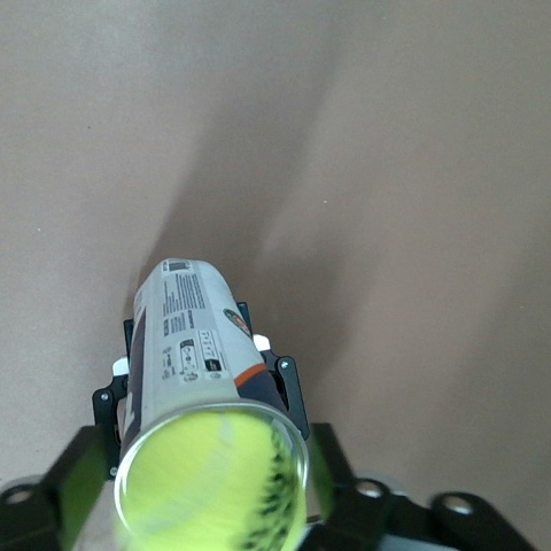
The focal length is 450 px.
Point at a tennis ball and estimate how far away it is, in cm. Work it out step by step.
Pixel: (211, 482)
Endpoints: (123, 480), (301, 480)
Apparent size = 301 - 123 = 178 px
Real size: about 6.0 cm
Depth = focal length * real size / apparent size = 450 * 6.0 / 178 = 15.2 cm
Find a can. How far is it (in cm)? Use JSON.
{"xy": [195, 361], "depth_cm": 17.7}
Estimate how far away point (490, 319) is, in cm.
43.9
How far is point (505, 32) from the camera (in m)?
0.342
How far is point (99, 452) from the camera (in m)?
0.147
